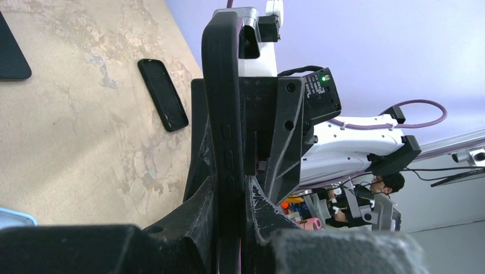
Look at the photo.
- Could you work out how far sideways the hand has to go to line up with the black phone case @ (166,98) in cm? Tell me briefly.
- Something like 15.6cm to the left.
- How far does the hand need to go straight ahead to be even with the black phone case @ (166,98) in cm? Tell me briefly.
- Around 31.9cm forward.
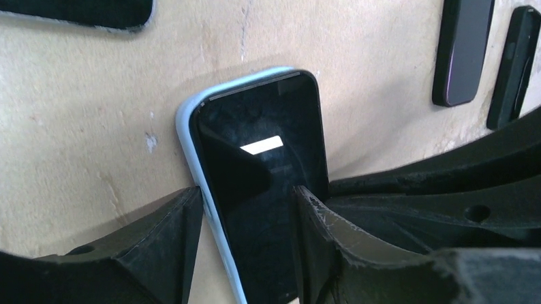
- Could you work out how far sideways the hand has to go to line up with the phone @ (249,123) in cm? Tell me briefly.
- Something like 0.1cm to the right.
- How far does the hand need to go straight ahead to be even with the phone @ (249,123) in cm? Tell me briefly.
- Around 2.2cm forward.
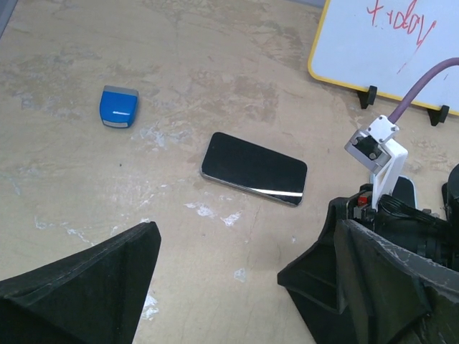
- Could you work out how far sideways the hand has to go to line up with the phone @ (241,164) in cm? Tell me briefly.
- Something like 2.3cm to the left.
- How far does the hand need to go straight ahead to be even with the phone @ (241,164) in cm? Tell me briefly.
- Around 21.5cm forward.
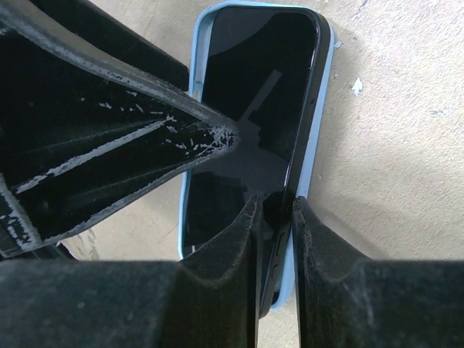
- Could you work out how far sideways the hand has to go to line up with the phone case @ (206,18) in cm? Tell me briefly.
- Something like 3.5cm to the left.
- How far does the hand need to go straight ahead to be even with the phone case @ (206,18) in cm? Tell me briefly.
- Around 7.6cm forward.
